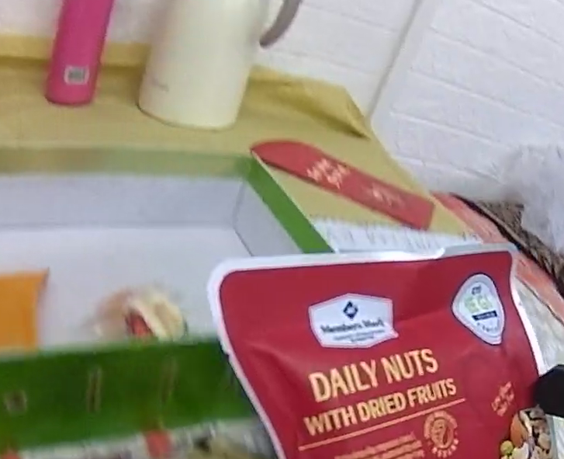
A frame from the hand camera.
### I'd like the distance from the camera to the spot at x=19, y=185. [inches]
The spot at x=19, y=185 sits about 15.4 inches away.

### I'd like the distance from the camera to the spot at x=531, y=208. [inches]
The spot at x=531, y=208 sits about 39.4 inches away.

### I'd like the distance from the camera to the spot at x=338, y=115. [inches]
The spot at x=338, y=115 sits about 33.6 inches away.

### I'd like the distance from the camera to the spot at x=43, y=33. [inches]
The spot at x=43, y=33 sits about 26.6 inches away.

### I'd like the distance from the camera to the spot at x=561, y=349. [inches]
The spot at x=561, y=349 sits about 19.4 inches away.

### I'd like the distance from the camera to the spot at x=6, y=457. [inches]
The spot at x=6, y=457 sits about 9.6 inches away.

